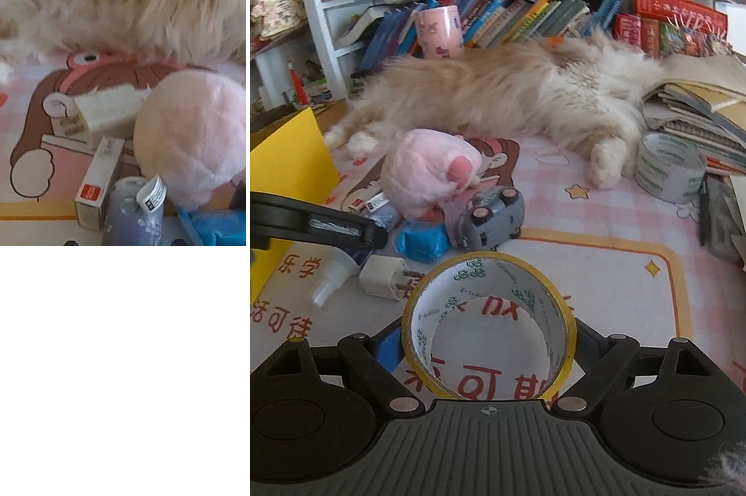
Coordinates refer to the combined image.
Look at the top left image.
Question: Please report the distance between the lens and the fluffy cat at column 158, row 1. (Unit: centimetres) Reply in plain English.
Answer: From the lens, the fluffy cat at column 158, row 1 is about 27.7 cm away.

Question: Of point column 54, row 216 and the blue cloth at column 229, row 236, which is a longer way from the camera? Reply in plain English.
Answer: Of the pair point column 54, row 216 and the blue cloth at column 229, row 236, the one farther out is point column 54, row 216.

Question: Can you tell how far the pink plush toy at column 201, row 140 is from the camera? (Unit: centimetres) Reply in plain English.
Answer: The pink plush toy at column 201, row 140 sits 14.4 cm from the camera.

